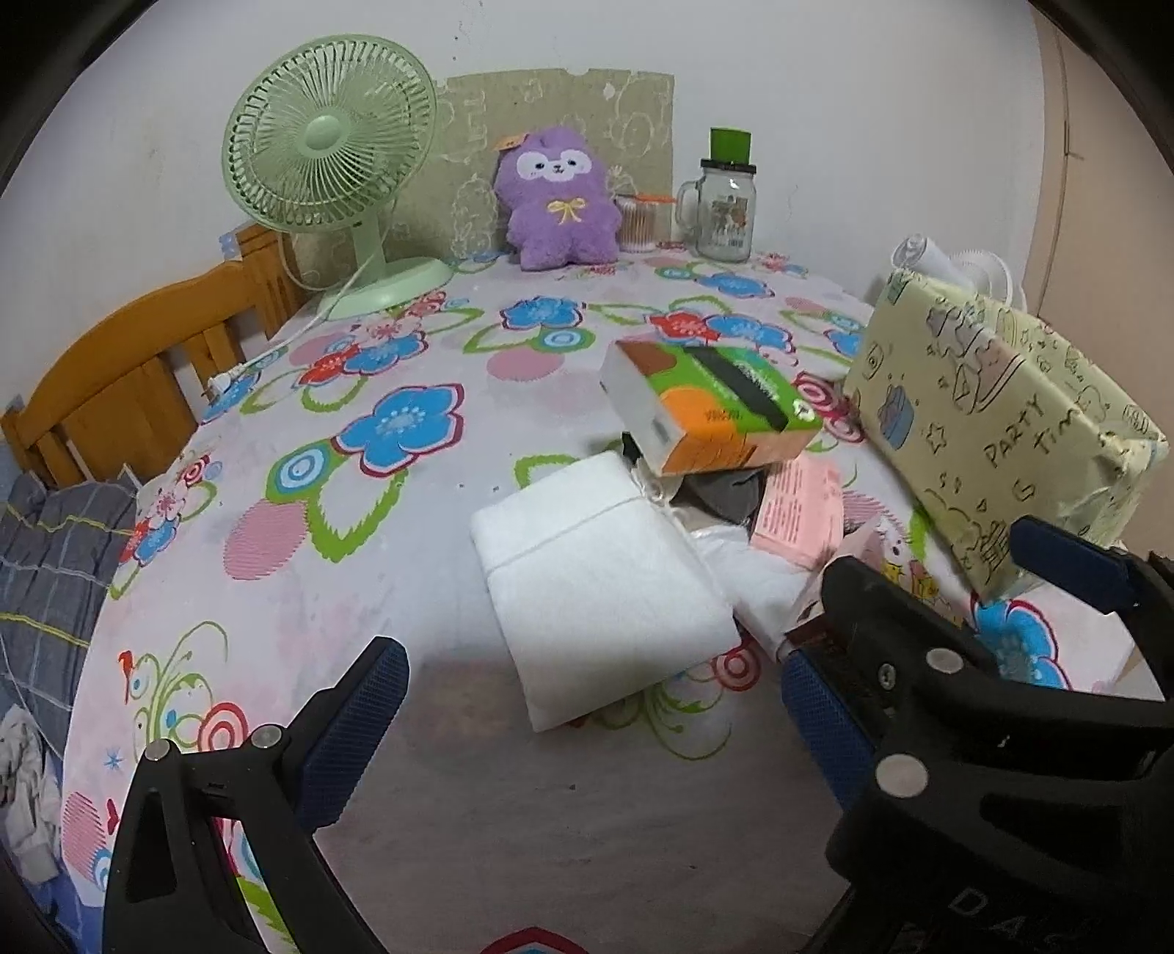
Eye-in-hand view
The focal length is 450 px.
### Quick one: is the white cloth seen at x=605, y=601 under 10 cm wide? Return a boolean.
true

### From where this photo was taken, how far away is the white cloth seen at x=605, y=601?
13.6 cm

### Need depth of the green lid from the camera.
39.4 cm

